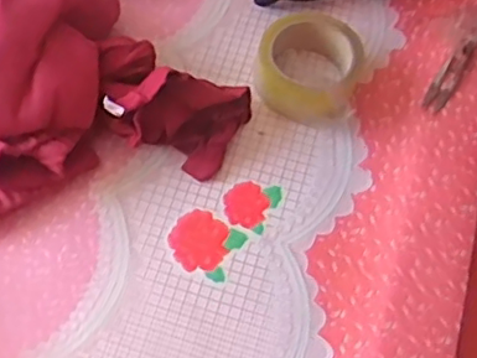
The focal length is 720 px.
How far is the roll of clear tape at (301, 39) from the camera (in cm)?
69.6
